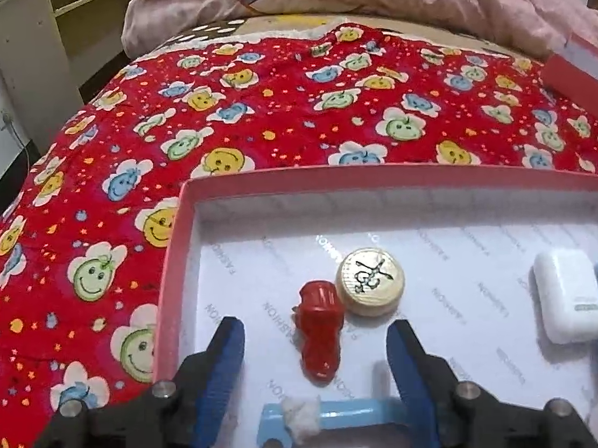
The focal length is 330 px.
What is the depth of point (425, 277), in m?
0.155
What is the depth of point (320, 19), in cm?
49.3
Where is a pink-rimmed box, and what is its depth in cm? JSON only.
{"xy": [397, 183], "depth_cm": 15.8}
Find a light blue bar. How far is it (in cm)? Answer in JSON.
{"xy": [327, 418], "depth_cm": 10.6}
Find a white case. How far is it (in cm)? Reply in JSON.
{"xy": [569, 296], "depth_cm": 12.7}
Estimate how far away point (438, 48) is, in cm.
37.4
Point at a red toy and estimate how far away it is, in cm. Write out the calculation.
Position in the image: (320, 331)
Endpoints: (297, 332), (340, 332)
Size in pixels = 340 - 297 = 43 px
Physical size: about 1.7 cm
Distance from the camera = focal length * physical size / size in pixels = 330 * 1.7 / 43 = 13.0 cm
